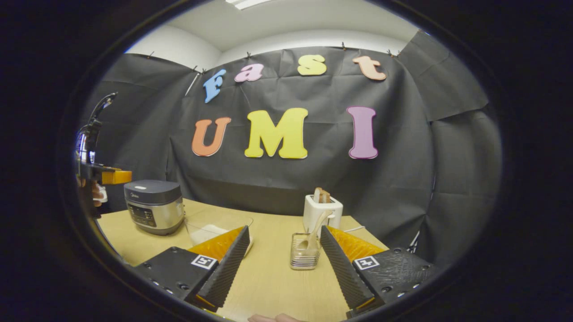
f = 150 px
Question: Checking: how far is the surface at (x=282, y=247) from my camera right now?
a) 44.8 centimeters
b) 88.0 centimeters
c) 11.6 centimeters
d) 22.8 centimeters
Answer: a

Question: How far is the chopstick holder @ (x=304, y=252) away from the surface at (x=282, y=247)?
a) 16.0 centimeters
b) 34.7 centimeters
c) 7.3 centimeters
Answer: a

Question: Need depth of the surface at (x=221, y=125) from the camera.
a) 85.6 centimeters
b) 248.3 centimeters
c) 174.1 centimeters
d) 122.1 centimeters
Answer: a

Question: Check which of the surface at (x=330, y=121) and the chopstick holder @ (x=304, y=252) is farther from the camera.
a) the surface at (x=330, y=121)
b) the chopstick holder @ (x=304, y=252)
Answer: a

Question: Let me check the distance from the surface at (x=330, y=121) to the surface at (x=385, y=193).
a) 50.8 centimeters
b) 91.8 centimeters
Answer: a

